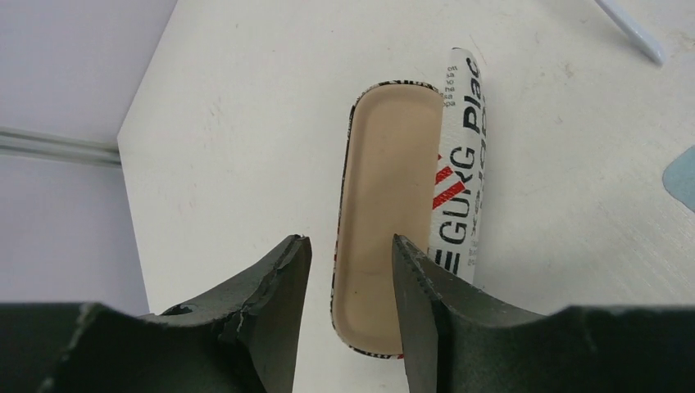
**What's the spacing between the jaw tips and the light blue cloth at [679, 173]?**
Around 135 mm

